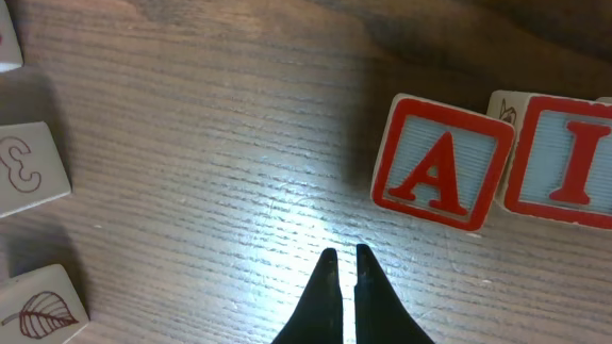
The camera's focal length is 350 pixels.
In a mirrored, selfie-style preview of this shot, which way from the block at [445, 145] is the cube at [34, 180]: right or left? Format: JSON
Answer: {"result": "right"}
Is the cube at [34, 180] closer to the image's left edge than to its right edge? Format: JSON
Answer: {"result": "yes"}
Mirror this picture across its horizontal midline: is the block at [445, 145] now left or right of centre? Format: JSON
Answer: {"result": "right"}
